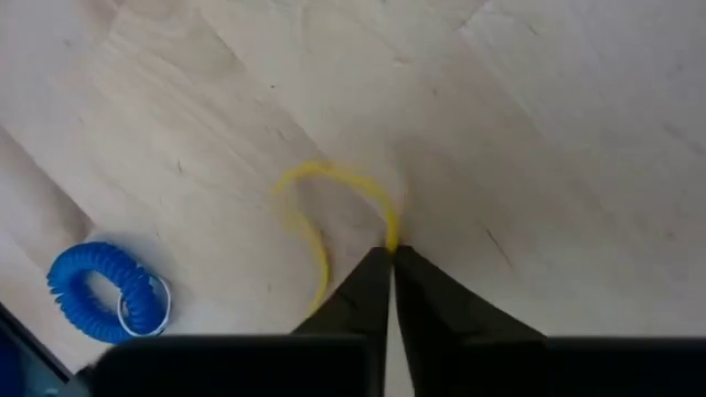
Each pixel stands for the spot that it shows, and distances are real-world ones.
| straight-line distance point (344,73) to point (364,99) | 0.008 meters |
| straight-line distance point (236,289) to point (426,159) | 0.075 meters |
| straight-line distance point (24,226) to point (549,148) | 0.178 meters |
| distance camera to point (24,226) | 0.135 meters |
